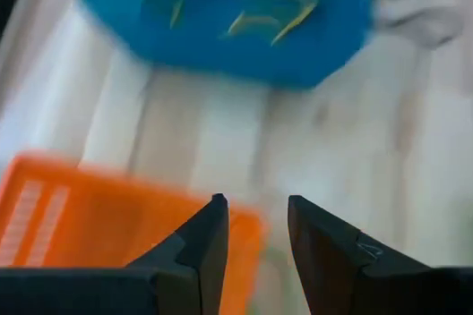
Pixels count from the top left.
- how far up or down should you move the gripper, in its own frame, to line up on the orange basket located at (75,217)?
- down 5.9 centimetres
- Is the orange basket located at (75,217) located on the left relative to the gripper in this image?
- yes
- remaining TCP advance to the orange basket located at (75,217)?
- 8.8 centimetres
